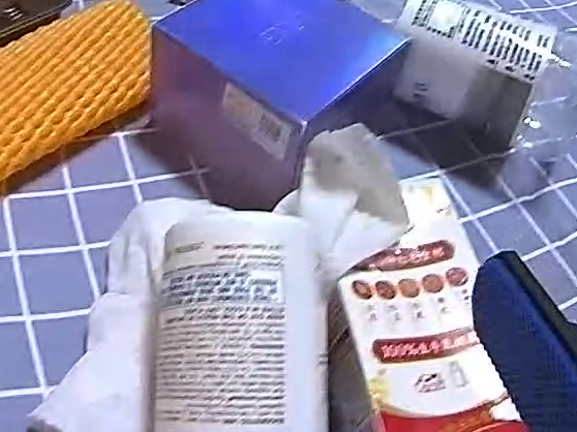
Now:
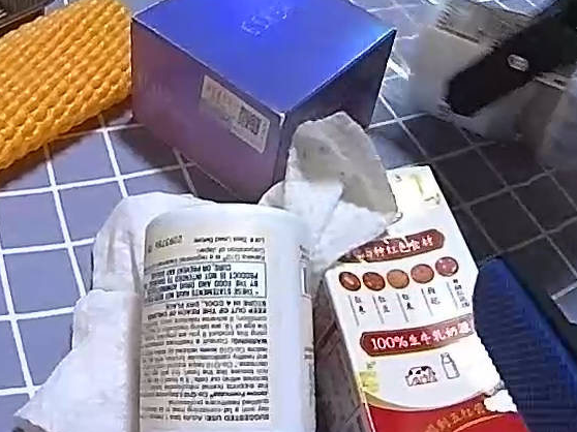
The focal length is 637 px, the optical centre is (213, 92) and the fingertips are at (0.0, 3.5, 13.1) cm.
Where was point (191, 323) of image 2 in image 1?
[209, 328]
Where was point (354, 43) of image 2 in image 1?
[370, 54]
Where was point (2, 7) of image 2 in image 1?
[18, 9]
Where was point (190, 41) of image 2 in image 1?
[212, 49]
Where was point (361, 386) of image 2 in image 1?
[372, 392]
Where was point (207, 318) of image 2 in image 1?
[225, 324]
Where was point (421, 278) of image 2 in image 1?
[431, 288]
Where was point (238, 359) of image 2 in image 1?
[255, 364]
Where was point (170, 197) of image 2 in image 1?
[186, 203]
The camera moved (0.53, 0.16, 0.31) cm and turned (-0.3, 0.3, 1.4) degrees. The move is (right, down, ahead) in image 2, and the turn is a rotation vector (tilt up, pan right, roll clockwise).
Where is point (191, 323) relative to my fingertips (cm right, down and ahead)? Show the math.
Match in image 1: (209, 328)
Lens distortion: too large to triangulate
Estimated depth ≈ 14.9 cm
Right of the camera ≈ -0.5 cm
Down from the camera ≈ 5.7 cm
Offset = (right, down, depth) - fingertips = (-0.5, 5.7, 14.9) - (0.0, 3.5, 13.1) = (-0.5, 2.2, 1.8) cm
Between the fingers? no
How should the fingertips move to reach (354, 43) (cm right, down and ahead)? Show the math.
Match in image 1: (370, 54)
Lens distortion: too large to triangulate
Estimated depth ≈ 24.1 cm
Right of the camera = (x - centre x) * depth / focal length = (354 - 213) * 24.1 / 637 = 5.3 cm
Down from the camera = (y - centre y) * depth / focal length = (43 - 92) * 24.1 / 637 = -1.9 cm
Offset = (right, down, depth) - fingertips = (5.3, -1.9, 24.1) - (0.0, 3.5, 13.1) = (5.3, -5.4, 11.0) cm
Between the fingers? no
